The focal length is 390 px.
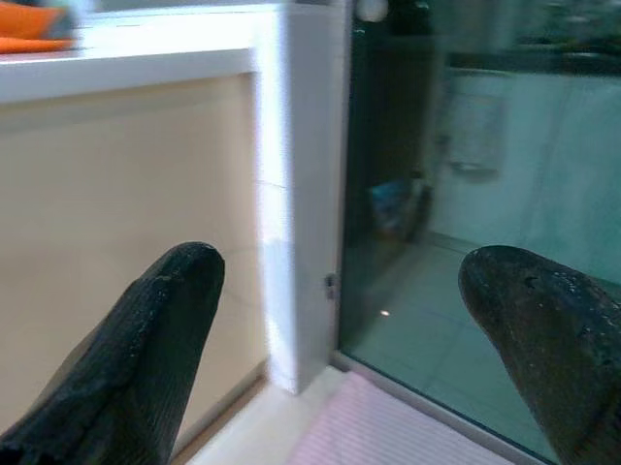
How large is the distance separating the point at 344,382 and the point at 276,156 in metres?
0.605

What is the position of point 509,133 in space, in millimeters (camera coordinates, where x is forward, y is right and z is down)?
(853, 433, -207)

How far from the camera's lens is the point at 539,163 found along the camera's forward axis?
0.846 m

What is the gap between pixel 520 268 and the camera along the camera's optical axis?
0.265 ft

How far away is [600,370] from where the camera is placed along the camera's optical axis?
0.061 meters

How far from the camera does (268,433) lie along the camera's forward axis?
0.861 m

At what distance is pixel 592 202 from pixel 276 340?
74.8 cm

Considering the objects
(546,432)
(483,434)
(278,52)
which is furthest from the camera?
(483,434)

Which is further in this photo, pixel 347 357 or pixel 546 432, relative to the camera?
pixel 347 357

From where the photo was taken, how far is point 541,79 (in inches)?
32.61

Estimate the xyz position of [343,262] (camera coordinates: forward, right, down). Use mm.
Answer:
(955, 77, 82)

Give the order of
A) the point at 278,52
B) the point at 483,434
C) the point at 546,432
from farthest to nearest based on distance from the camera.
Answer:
1. the point at 483,434
2. the point at 278,52
3. the point at 546,432

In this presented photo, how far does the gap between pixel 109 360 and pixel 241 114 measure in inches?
25.73

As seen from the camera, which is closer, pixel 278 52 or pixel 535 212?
pixel 278 52

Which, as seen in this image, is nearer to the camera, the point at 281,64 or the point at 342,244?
the point at 281,64

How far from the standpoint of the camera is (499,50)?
0.840 metres

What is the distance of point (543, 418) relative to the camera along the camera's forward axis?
0.073 metres

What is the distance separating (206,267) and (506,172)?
0.916 m

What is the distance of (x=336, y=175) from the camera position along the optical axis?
32.24 inches

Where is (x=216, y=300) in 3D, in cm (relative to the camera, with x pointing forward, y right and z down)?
(10.1, -2.4, 1.9)

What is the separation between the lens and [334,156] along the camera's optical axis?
31.27 inches

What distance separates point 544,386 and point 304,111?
2.172 feet

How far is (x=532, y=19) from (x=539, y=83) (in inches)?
5.29
